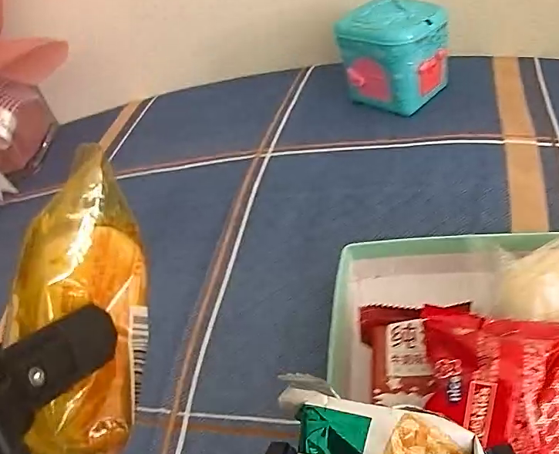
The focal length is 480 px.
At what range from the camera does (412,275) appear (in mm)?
282

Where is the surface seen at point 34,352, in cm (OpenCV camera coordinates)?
(-6.4, 2.8, 10.7)

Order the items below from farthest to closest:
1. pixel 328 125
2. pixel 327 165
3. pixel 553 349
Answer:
pixel 328 125 → pixel 327 165 → pixel 553 349

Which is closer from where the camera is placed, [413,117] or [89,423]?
[89,423]

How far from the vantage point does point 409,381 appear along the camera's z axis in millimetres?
212

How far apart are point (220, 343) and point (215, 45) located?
1.188 feet

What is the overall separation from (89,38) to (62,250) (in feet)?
1.643

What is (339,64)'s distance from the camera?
0.497 meters

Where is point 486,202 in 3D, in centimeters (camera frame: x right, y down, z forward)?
(14.0, -2.1, 30.4)

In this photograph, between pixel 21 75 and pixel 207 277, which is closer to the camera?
pixel 207 277

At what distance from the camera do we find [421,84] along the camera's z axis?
0.384m

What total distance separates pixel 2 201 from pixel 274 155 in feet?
1.282

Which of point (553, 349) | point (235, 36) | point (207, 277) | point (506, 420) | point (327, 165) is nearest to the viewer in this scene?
point (506, 420)

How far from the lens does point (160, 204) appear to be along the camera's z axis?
412 mm

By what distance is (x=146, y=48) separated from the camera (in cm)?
53.6

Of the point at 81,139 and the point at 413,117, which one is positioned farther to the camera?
the point at 81,139

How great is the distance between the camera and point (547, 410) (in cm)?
16.8

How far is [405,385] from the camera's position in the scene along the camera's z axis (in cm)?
21.1

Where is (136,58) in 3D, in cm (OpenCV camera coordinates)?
(-18.3, -21.2, 54.9)

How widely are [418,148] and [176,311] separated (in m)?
0.219

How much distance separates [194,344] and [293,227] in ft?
0.350

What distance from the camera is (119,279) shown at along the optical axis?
14.9 centimetres

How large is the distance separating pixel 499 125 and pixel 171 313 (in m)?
0.293
